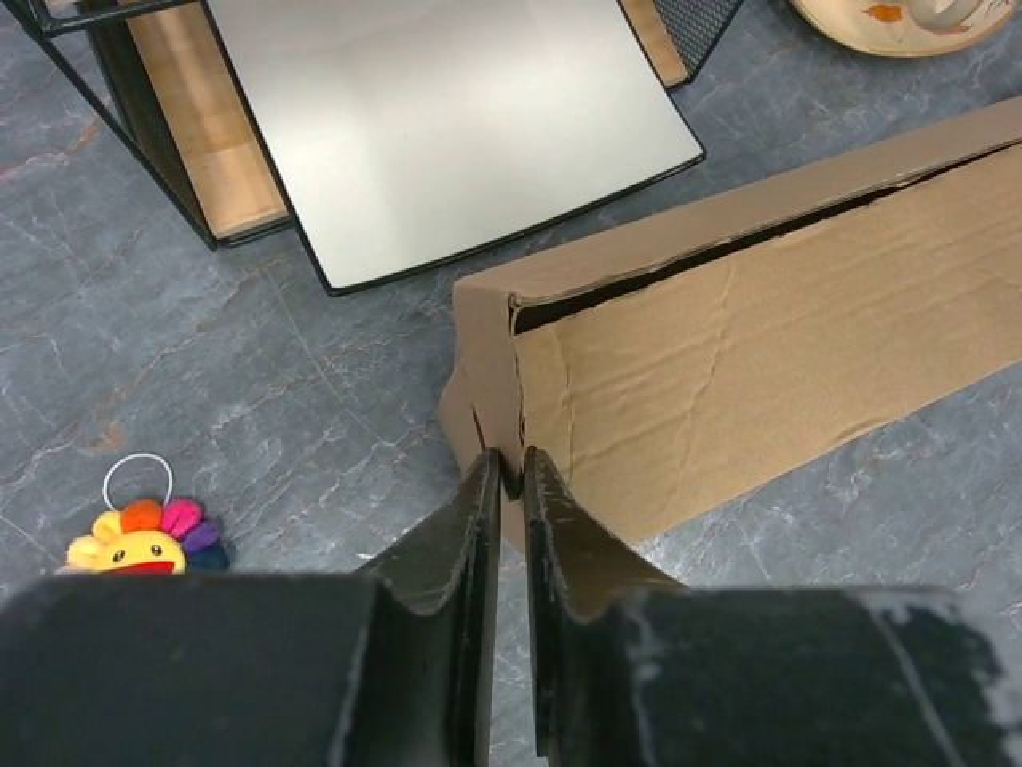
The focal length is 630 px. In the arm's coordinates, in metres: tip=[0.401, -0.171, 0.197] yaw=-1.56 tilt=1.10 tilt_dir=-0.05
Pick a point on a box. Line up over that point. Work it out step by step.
Box: at (693, 350)
Where the gripper would land: (475, 495)
Gap right in the image ≈ 0.048 m
Gap up in the image ≈ 0.030 m
Image right, in the arm's axes = (cos(yaw), sin(yaw)) = (cos(-1.56), sin(-1.56)) = (0.011, -1.000)
Image up, in the arm's axes = (-sin(yaw), cos(yaw)) = (1.000, 0.011)
Move = gap right × image right + gap up × image up = 0.048 × (0.011, -1.000) + 0.030 × (1.000, 0.011) = (0.031, -0.048) m
Target = tip + move = (0.401, -0.171) + (0.031, -0.048) = (0.432, -0.219) m
Distance to move = √(0.031² + (-0.048)²) = 0.057 m
Lined up to begin with (within 0.02 m)? 0.057 ≥ 0.02, so no
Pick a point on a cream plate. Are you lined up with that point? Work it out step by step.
Cream plate: at (874, 27)
Where the gripper would land: (475, 495)
Gap right in the image ≈ 0.253 m
Gap up in the image ≈ 0.297 m
Image right, in the arm's axes = (cos(yaw), sin(yaw)) = (cos(-1.56), sin(-1.56)) = (0.011, -1.000)
Image up, in the arm's axes = (-sin(yaw), cos(yaw)) = (1.000, 0.011)
Move = gap right × image right + gap up × image up = 0.253 × (0.011, -1.000) + 0.297 × (1.000, 0.011) = (0.300, -0.250) m
Target = tip + move = (0.401, -0.171) + (0.300, -0.250) = (0.701, -0.421) m
Distance to move = √(0.300² + (-0.250)²) = 0.391 m
Lined up (within 0.02 m)? 0.391 ≥ 0.02, so no
